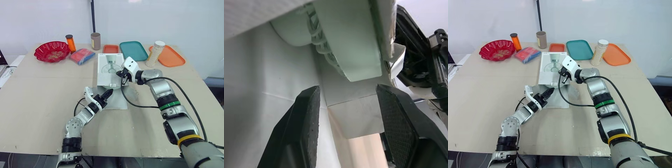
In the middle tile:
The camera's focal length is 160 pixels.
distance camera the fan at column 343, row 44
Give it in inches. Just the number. 3.0
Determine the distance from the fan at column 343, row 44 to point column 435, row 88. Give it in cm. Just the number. 9.7
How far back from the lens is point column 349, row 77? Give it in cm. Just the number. 9.7
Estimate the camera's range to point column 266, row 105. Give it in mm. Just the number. 96
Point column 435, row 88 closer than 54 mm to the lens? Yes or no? no
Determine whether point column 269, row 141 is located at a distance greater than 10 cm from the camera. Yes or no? no
